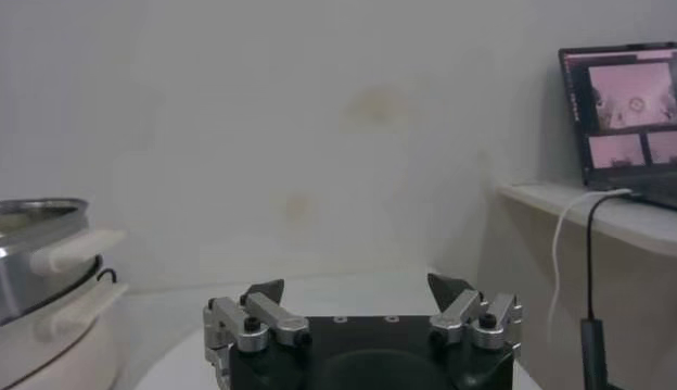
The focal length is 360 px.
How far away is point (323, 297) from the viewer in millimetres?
621

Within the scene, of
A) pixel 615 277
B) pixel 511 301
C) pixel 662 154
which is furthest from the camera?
pixel 615 277

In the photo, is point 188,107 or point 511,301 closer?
point 511,301

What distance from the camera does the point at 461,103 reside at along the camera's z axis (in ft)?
2.220

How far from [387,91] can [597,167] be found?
38.7 centimetres

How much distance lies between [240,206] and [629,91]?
2.439 ft

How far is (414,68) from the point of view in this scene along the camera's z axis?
0.657 meters

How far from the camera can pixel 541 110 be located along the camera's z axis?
27.38 inches

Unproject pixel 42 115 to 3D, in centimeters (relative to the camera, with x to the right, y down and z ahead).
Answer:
(-50.3, -13.5, 60.8)

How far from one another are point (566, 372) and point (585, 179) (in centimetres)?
46.8

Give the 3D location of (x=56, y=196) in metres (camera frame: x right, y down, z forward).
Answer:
(-0.502, 0.002, 0.634)

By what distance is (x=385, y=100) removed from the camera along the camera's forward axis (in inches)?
26.05

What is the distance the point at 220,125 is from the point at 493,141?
1.687 feet

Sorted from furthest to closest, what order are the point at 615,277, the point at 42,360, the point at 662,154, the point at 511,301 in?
the point at 615,277 → the point at 662,154 → the point at 42,360 → the point at 511,301

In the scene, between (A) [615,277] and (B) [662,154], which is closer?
(B) [662,154]

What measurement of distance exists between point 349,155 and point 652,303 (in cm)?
72.6

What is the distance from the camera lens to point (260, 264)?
68.7 centimetres

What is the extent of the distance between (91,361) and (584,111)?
32.24 inches

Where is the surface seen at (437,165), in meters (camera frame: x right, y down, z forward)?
(0.192, -0.056, 0.691)

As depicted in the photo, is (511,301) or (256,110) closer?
(511,301)

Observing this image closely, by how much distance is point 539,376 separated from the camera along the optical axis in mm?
781

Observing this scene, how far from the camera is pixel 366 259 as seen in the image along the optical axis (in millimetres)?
706

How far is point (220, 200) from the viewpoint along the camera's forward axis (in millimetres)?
661
